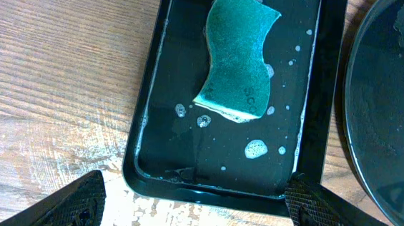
- the green sponge at pixel (241, 55) depth along approach from the jaw tips: 0.15 m
- L/R of the green sponge at pixel (241, 55) w.r.t. gripper: right
